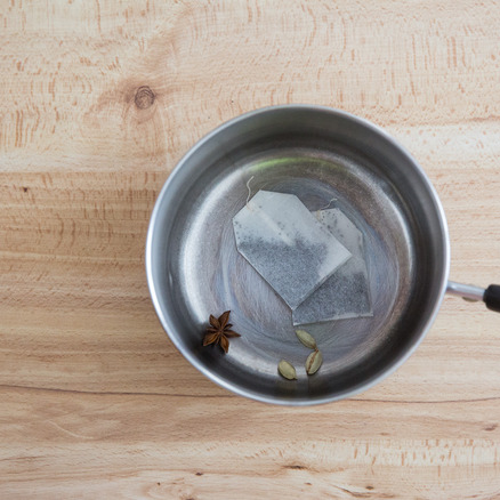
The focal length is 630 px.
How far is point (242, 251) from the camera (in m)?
0.396
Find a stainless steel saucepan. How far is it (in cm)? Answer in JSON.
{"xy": [388, 242], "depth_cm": 40.4}
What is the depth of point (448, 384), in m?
0.396
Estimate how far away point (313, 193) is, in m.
0.409
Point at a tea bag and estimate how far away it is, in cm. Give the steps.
Pixel: (287, 244)
Edge pixels: (247, 203), (322, 282)
Size in the image = √((322 - 247)² + (282 - 203)²) = 109 px
Actual size ≈ 6.8 cm
Distance = focal length × actual size / size in the image = 630 × 6.8 / 109 = 39.3 cm
